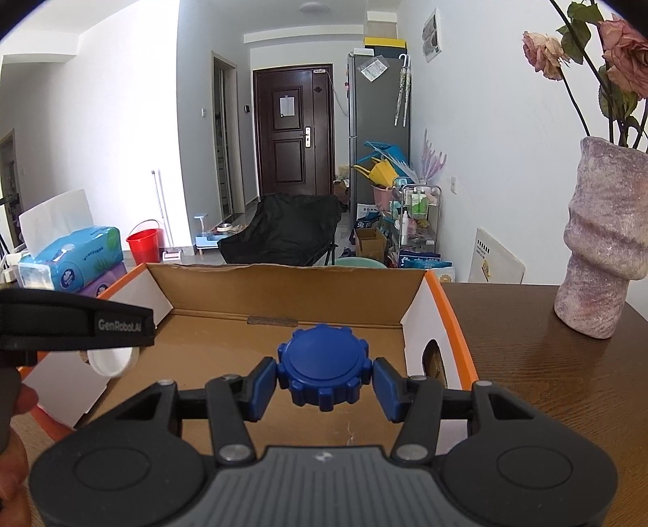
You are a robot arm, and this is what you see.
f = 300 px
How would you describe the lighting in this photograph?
The scene is brightly and fairly evenly lit.

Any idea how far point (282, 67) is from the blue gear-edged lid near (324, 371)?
It's about 475 cm.

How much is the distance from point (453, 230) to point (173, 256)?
About 234 cm.

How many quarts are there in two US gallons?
Eight quarts.

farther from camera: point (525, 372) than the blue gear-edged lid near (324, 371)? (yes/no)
yes

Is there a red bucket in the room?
Yes, there is.

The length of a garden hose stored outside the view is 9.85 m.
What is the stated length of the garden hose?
The stated length of the garden hose is 9.85 m.

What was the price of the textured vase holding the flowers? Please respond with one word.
Unknown

